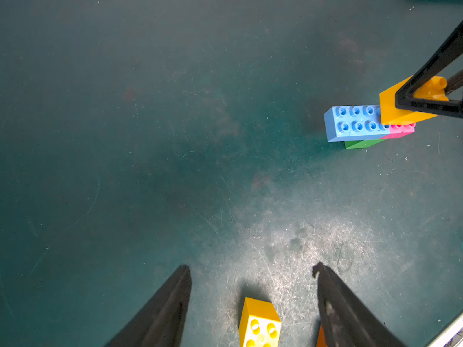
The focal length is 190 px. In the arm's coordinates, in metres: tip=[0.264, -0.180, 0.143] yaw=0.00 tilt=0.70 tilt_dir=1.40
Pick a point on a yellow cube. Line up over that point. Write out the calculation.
Yellow cube: pixel (260, 322)
Spot straight below the gripper: (236, 242)
Offset right in the picture ~ 0.021 m
Offset up in the picture ~ -0.060 m
Picture right, in the arm's axes = (cos(yaw), sin(yaw)) = (cos(0.00), sin(0.00)) = (1.000, 0.000)
Picture up, in the arm's axes = (-sin(yaw), cos(yaw)) = (0.000, 1.000)
Move = offset right * picture right + offset up * picture up = 0.021 * (1.000, 0.000) + (-0.060) * (0.000, 1.000) = (0.021, -0.060) m
New position = tip + move = (0.264, -0.180) + (0.021, -0.060) = (0.285, -0.240) m
Length of the move = sqrt(0.021**2 + (-0.060)**2) = 0.064 m
Lined up before moving (within 0.02 m)? 0.064 >= 0.02, so no
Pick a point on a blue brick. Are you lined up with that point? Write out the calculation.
Blue brick: pixel (351, 122)
Spot straight below the gripper: (236, 242)
Offset right in the picture ~ 0.114 m
Offset up in the picture ~ 0.117 m
Picture right, in the arm's axes = (cos(yaw), sin(yaw)) = (cos(0.00), sin(0.00)) = (1.000, 0.000)
Picture up, in the arm's axes = (-sin(yaw), cos(yaw)) = (0.000, 1.000)
Move = offset right * picture right + offset up * picture up = 0.114 * (1.000, 0.000) + 0.117 * (0.000, 1.000) = (0.114, 0.117) m
New position = tip + move = (0.264, -0.180) + (0.114, 0.117) = (0.378, -0.063) m
Length of the move = sqrt(0.114**2 + 0.117**2) = 0.163 m
Lined up (within 0.02 m)? 0.163 >= 0.02, so no
